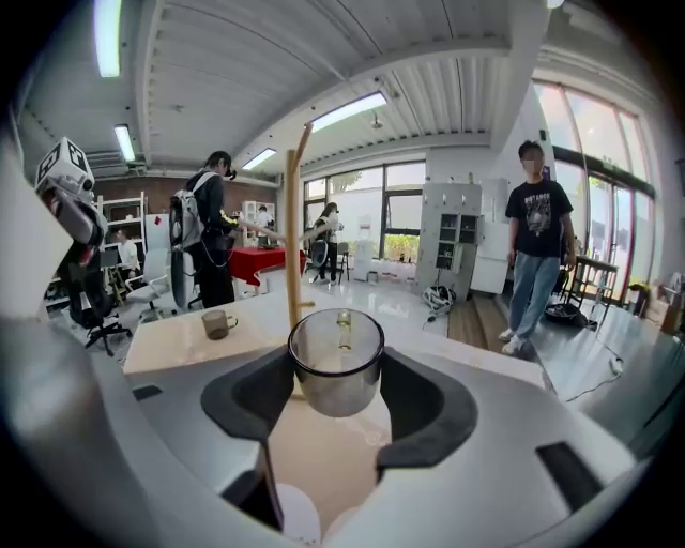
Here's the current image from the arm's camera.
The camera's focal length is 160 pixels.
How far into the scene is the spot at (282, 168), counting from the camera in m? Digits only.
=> 4.03
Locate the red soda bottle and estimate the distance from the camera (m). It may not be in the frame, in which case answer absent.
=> absent
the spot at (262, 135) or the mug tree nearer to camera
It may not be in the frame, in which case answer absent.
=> mug tree
